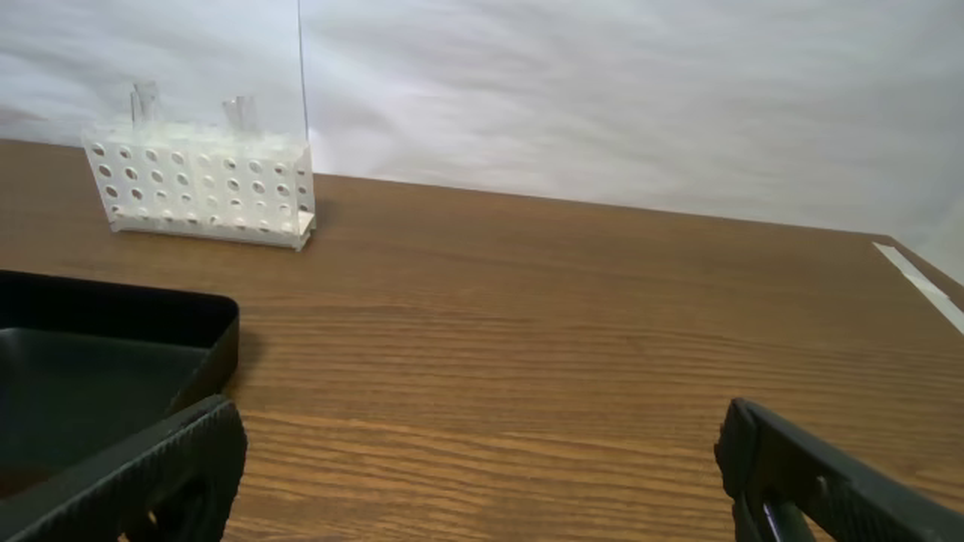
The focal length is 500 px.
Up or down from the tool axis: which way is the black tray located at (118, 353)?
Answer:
down
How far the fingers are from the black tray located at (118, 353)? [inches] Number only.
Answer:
13.3
